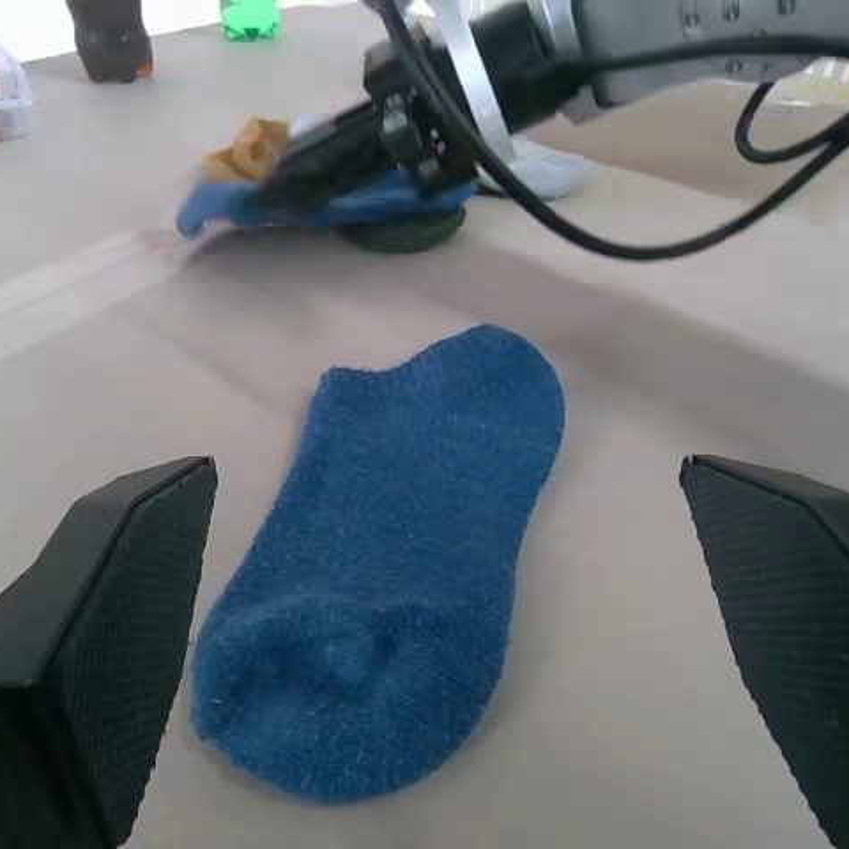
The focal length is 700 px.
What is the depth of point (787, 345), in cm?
29.8
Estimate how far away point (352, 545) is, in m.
0.198
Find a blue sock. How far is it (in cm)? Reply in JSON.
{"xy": [347, 658], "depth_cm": 16.5}
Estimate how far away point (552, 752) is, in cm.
16.6
